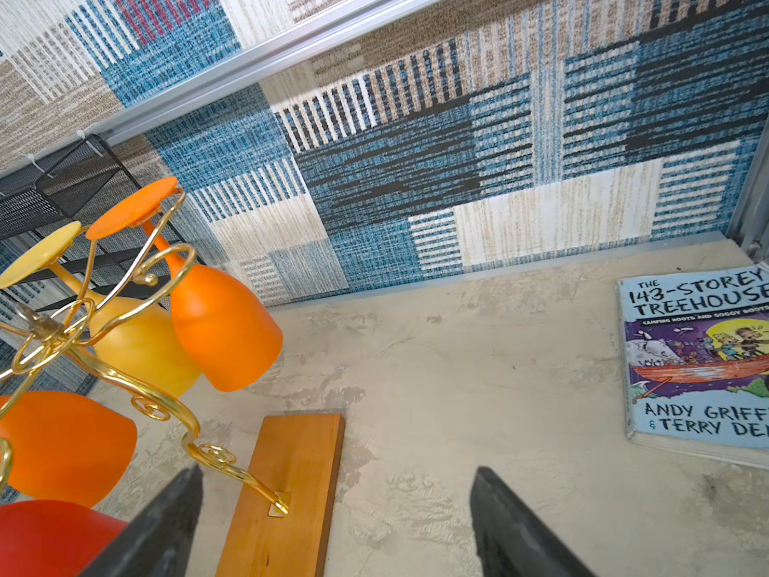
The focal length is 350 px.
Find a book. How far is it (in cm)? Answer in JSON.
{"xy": [723, 390], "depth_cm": 31.8}
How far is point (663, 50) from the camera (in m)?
0.368
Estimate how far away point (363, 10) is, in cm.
33.6
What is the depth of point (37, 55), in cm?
49.3
